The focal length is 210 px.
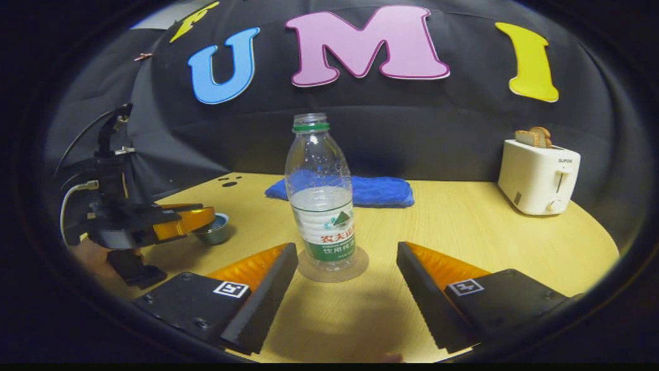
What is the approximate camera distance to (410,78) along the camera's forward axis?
0.451m

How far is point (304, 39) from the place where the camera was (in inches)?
18.25

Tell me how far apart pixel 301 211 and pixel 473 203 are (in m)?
0.406

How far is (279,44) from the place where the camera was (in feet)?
1.600

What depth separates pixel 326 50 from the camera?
469 mm

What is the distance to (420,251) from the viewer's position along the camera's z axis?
12.8 cm

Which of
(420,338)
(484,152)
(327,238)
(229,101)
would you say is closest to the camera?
(420,338)

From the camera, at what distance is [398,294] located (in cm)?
20.1

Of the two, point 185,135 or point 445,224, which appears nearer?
point 445,224

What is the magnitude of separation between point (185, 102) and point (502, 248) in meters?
1.097

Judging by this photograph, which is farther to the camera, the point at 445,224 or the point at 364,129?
the point at 364,129

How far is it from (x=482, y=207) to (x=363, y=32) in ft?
1.907

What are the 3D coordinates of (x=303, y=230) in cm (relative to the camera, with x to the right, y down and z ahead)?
(-3.0, 5.7, 23.3)

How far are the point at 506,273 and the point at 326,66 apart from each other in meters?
0.609

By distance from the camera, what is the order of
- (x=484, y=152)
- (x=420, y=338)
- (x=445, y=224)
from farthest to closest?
1. (x=484, y=152)
2. (x=445, y=224)
3. (x=420, y=338)

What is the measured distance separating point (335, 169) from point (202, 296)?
0.553 ft

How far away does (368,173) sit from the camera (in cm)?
63.2

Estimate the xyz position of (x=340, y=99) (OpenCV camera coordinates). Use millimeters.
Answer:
(29, -271, 541)

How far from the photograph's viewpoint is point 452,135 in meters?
0.495

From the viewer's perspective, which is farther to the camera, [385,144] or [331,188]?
[385,144]

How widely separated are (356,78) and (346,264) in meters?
0.506

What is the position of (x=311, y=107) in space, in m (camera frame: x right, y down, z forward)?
(-0.052, -0.259, 0.575)

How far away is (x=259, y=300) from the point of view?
77mm
